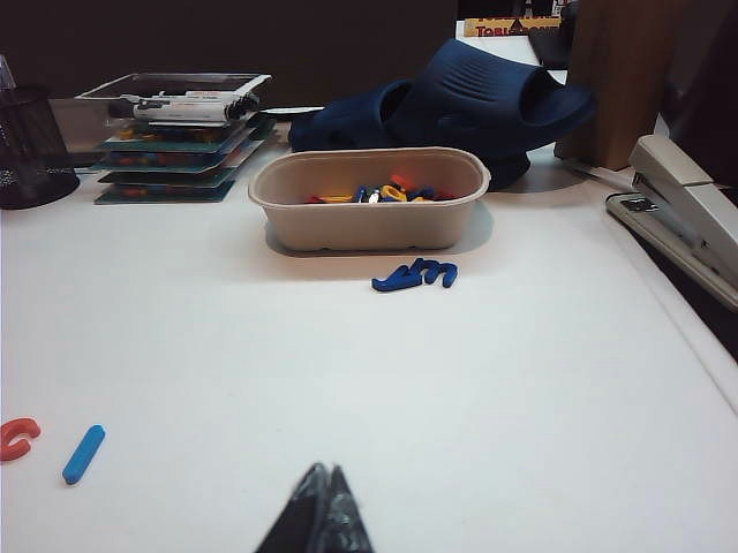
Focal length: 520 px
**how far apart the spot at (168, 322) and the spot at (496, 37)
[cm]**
92.9 centimeters.

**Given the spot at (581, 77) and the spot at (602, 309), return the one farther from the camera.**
The spot at (581, 77).

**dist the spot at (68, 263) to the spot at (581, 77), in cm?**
48.6 centimeters.

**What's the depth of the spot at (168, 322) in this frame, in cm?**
35.7 centimeters.

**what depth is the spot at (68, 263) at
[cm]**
42.9 centimeters.

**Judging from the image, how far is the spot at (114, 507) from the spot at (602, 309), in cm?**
30.0 centimeters.

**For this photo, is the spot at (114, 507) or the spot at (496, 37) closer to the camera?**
The spot at (114, 507).

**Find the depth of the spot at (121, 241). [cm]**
45.5 centimeters.

